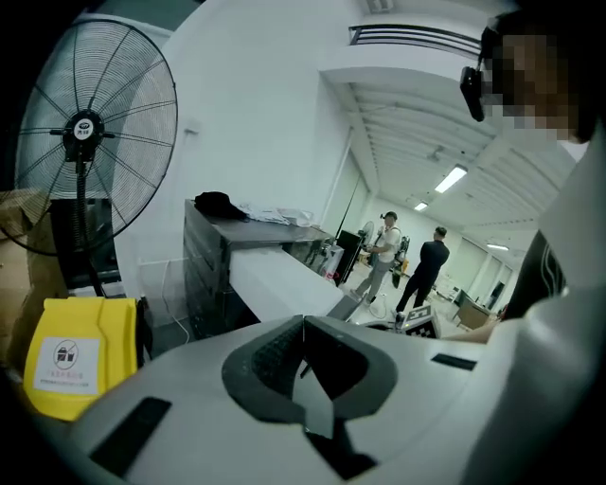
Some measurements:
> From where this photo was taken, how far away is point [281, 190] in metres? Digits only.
1.38
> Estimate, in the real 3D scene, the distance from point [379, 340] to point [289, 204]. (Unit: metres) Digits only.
1.60
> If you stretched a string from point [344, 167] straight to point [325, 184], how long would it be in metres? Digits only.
0.96
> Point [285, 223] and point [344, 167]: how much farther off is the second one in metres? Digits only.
1.94
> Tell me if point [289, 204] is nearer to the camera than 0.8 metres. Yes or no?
No
